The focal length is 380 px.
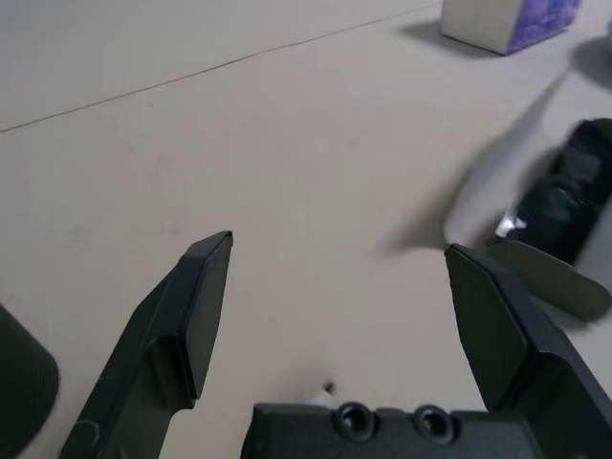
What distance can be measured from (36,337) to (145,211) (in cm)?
9.3

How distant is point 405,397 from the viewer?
159mm

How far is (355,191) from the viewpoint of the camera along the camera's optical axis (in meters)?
0.25

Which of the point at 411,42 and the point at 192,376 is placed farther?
the point at 411,42

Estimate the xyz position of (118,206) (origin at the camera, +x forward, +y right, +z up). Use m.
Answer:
(0.251, -0.125, 0.017)

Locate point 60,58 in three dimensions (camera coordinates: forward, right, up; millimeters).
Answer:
(445, -291, 205)

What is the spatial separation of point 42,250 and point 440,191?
0.25 metres

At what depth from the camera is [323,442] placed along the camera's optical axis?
5.5cm

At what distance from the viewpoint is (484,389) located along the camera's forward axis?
0.09 meters

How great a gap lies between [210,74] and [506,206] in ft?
1.03

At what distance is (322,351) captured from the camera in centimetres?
17.5

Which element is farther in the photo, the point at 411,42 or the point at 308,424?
the point at 411,42

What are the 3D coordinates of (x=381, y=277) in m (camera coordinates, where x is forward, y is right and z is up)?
(0.202, 0.040, -0.025)

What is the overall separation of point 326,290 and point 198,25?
46.7 cm

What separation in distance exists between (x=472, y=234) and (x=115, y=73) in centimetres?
39.9

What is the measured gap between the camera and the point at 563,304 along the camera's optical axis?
0.19 m

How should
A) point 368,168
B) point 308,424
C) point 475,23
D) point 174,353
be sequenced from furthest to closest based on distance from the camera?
point 475,23 > point 368,168 > point 174,353 > point 308,424

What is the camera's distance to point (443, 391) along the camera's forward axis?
160 mm

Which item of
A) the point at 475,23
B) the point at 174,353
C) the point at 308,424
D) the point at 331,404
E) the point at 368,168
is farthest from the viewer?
the point at 475,23

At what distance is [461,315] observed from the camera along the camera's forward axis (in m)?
0.11

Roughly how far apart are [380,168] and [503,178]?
8.5 centimetres

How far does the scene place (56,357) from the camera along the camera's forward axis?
0.18 meters
